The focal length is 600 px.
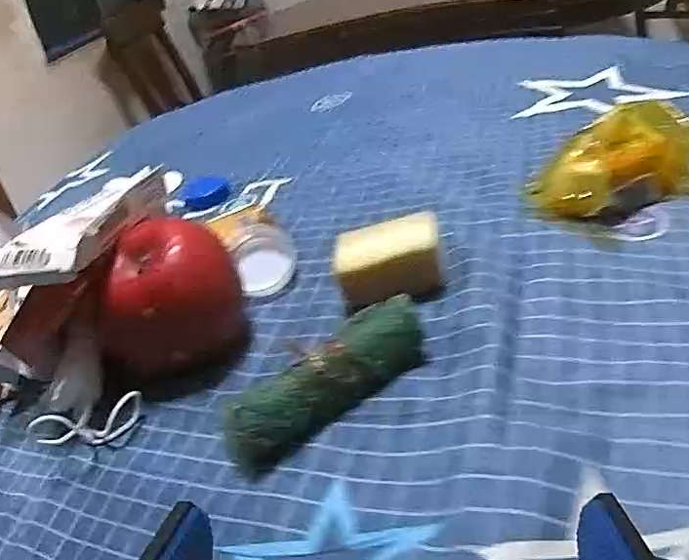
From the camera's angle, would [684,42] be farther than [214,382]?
Yes

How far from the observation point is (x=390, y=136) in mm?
471

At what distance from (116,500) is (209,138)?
18.82 inches

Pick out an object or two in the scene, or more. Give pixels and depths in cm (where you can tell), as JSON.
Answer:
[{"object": "red apple", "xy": [168, 298], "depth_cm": 25.6}, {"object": "dark wooden table", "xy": [441, 0], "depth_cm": 103.3}, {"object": "yellow sponge", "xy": [390, 259], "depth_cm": 27.4}, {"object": "white cord", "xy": [93, 429]}, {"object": "yellow wrapper", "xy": [622, 161], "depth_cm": 28.1}, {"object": "blue cap", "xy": [205, 195], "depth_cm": 45.2}]

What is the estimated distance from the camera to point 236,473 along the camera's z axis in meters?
0.218

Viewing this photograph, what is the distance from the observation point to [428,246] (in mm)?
272

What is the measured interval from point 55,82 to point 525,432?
72.82 inches

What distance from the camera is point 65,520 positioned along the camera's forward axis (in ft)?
0.731

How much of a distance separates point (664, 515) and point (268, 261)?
0.802ft

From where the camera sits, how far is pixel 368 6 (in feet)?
4.030

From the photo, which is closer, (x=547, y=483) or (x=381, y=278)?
(x=547, y=483)

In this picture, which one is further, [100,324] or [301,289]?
[301,289]

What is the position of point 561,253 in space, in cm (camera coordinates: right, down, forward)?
(10.3, -1.5, 27.4)

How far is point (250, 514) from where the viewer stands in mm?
200

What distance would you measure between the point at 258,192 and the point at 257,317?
0.559 ft

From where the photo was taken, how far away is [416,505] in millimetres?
182

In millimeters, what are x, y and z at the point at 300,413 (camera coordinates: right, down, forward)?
(-17, 49, 220)

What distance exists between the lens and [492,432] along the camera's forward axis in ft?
0.648
